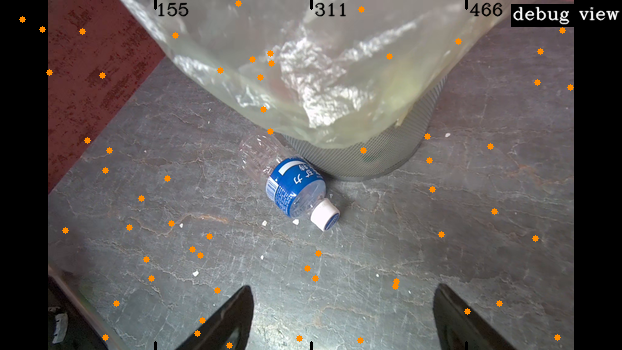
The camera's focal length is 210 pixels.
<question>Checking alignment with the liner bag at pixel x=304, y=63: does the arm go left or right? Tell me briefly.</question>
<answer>Left, I think.</answer>
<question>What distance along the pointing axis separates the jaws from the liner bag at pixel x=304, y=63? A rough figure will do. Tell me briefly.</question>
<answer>Roughly 0.03 meters ahead of the tips.</answer>
